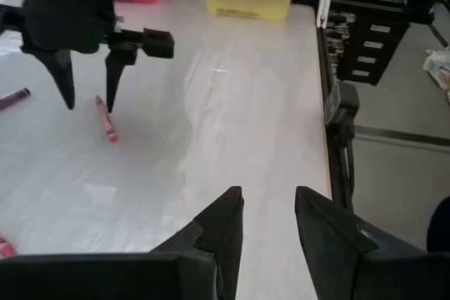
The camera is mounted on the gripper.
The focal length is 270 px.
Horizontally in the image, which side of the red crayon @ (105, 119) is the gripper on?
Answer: Right
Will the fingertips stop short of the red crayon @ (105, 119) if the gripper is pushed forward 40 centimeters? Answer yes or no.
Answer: No
